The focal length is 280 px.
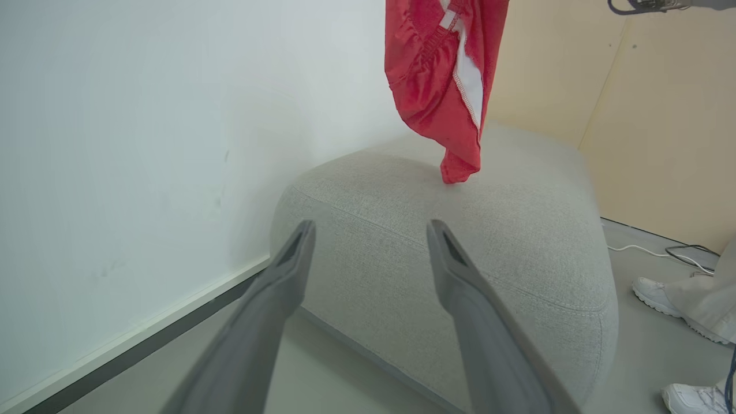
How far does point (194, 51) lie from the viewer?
0.42m

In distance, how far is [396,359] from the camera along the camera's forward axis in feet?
1.38

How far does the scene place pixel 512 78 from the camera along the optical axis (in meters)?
1.26

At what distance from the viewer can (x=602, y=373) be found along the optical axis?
313 mm

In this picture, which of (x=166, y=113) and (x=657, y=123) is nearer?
(x=166, y=113)

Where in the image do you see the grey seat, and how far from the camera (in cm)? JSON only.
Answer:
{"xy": [403, 260], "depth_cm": 38.7}

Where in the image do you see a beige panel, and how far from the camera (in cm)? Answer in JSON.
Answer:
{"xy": [662, 115], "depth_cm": 105.3}

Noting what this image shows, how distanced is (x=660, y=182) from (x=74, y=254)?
1.81 m

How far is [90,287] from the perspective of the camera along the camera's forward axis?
1.312 ft

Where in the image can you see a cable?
(681, 247)

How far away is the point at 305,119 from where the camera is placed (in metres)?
0.65

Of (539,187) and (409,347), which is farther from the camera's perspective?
(539,187)

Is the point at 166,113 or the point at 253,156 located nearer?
the point at 166,113

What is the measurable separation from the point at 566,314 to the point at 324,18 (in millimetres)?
680

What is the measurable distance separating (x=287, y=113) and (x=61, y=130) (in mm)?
362

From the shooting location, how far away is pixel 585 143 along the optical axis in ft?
3.98

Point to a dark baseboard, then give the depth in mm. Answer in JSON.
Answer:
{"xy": [143, 346], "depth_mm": 487}

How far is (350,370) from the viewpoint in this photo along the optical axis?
522mm

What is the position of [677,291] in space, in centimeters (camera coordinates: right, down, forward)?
(89.2, 24.1, 74.2)

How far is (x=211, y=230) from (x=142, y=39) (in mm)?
324

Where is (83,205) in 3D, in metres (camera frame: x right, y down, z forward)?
(-0.386, -0.002, 0.366)
